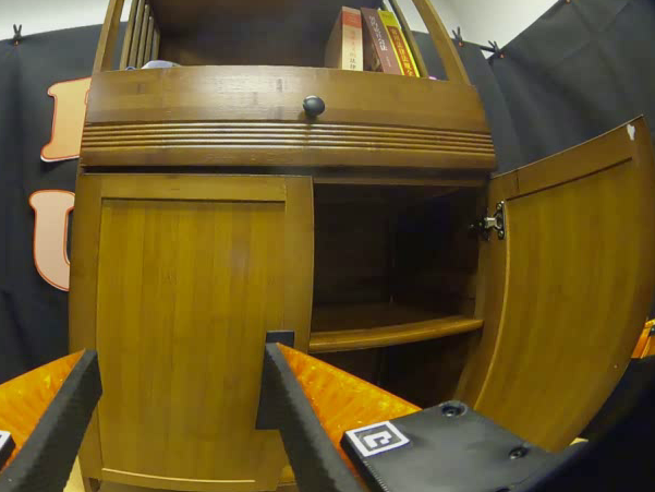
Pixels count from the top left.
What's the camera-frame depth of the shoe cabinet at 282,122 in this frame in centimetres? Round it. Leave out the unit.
40

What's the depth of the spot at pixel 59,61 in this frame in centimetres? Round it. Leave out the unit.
72

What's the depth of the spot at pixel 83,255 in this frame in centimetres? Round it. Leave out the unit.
32

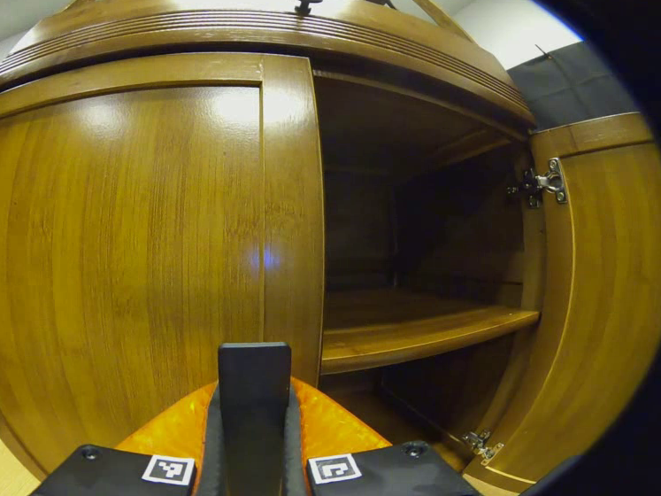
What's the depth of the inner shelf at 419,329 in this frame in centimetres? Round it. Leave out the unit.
22

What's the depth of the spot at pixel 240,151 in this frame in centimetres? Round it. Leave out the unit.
13

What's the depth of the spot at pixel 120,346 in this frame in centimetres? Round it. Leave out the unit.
10

